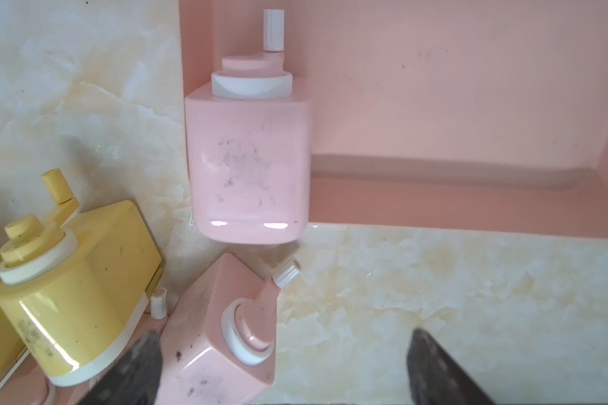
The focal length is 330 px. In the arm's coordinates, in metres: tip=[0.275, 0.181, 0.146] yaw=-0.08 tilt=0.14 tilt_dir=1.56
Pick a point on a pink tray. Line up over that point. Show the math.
Pink tray: pixel (463, 200)
Going straight down, the gripper lands at: (289, 242)
Gap right in the picture ≈ 0.112 m
Gap up in the picture ≈ -0.008 m, after correcting for the viewing angle (in raw pixels, the point is above the landing spot)
Picture right, in the arm's axes = (cos(yaw), sin(yaw)) = (cos(-0.08), sin(-0.08)) = (0.997, -0.080)
Picture up, in the arm's axes = (-sin(yaw), cos(yaw)) = (0.080, 0.997)
Move = gap right × picture right + gap up × picture up = 0.112 × (0.997, -0.080) + (-0.008) × (0.080, 0.997) = (0.111, -0.017) m
Target = tip + move = (0.275, 0.181) + (0.111, -0.017) = (0.386, 0.164) m
Distance to move = √(0.111² + (-0.017)²) = 0.112 m
Lined up already (within 0.02 m)? 0.112 ≥ 0.02, so no
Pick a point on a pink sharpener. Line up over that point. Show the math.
Pink sharpener: pixel (248, 159)
Going straight down, the gripper lands at: (289, 242)
Gap right in the picture ≈ -0.017 m
Gap up in the picture ≈ 0.038 m
Picture right, in the arm's axes = (cos(yaw), sin(yaw)) = (cos(-0.08), sin(-0.08)) = (0.997, -0.080)
Picture up, in the arm's axes = (-sin(yaw), cos(yaw)) = (0.080, 0.997)
Move = gap right × picture right + gap up × picture up = -0.017 × (0.997, -0.080) + 0.038 × (0.080, 0.997) = (-0.014, 0.039) m
Target = tip + move = (0.275, 0.181) + (-0.014, 0.039) = (0.261, 0.220) m
Distance to move = √((-0.014)² + 0.039²) = 0.041 m
Lined up already (within 0.02 m)? 0.041 ≥ 0.02, so no
